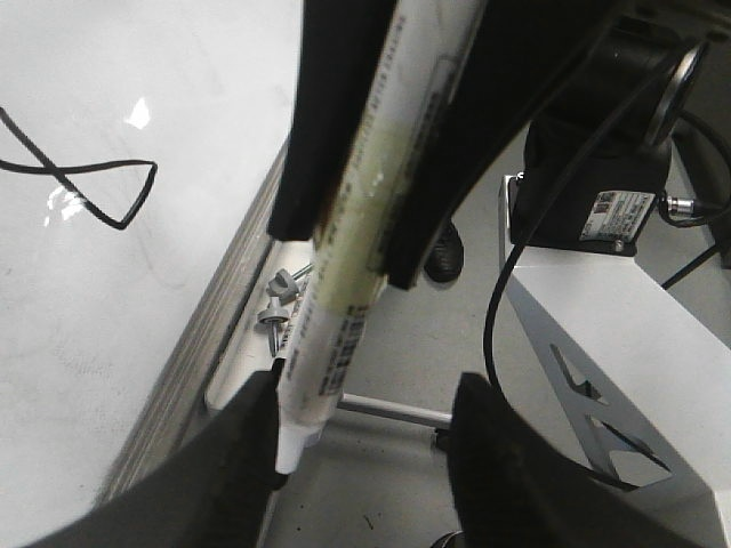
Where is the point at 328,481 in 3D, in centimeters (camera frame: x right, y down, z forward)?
(-7.3, 44.0, 108.3)

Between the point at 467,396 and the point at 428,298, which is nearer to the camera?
the point at 467,396

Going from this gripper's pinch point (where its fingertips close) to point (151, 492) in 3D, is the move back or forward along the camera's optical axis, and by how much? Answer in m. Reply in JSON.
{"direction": "back", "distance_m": 0.047}

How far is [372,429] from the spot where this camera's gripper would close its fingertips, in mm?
1096

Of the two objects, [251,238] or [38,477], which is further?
[251,238]

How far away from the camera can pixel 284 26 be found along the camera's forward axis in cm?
39.8

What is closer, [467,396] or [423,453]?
[467,396]

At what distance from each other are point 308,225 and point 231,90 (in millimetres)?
235

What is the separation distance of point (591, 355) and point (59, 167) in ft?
1.18

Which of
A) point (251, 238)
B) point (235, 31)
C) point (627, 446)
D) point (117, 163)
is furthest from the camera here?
point (627, 446)

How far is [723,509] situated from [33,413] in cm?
39.7

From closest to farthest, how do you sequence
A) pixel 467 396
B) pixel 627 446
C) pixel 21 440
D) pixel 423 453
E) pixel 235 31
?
pixel 467 396 → pixel 21 440 → pixel 235 31 → pixel 627 446 → pixel 423 453

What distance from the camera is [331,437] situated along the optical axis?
1.14 m

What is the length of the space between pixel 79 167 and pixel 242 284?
9.0cm

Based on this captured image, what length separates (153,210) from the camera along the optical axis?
10.36 inches

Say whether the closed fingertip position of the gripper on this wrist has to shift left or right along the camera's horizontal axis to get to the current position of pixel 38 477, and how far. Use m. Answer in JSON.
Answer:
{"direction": "left", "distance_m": 0.110}

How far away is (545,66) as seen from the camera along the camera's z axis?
0.10 m

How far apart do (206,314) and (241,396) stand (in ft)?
0.58

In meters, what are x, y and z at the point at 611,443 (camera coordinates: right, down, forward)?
(0.199, 0.156, 0.460)

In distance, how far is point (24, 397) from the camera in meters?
0.20

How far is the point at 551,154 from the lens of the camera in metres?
0.39

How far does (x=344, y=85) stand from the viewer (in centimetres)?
11.4

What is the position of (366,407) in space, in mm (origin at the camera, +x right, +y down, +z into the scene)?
(-1, 323, 1166)

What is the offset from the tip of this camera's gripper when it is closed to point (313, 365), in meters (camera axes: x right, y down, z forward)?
(-0.012, -0.007, 0.012)

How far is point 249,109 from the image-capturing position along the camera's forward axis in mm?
340

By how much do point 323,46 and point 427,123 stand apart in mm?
26

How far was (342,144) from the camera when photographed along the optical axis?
118 mm
